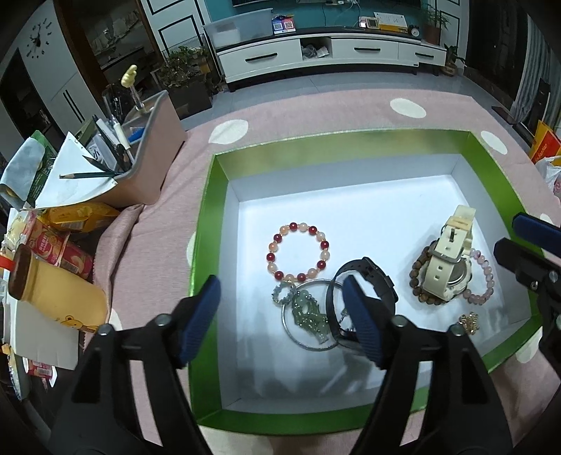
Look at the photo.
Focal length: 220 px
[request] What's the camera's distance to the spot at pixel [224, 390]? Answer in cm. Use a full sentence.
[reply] The range from the camera to the spot at pixel [224, 390] is 11.3 centimetres.
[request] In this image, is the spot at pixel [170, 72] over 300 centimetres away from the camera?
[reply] no
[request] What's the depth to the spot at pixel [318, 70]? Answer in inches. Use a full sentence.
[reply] The spot at pixel [318, 70] appears at a camera distance of 54.4 inches.
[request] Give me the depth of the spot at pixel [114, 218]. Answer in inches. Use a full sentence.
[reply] Looking through the camera, the spot at pixel [114, 218] is about 10.1 inches away.
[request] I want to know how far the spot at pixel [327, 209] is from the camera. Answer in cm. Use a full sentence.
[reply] Relative to the camera, the spot at pixel [327, 209] sits at a depth of 21.4 centimetres.
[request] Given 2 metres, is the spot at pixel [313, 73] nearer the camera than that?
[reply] yes
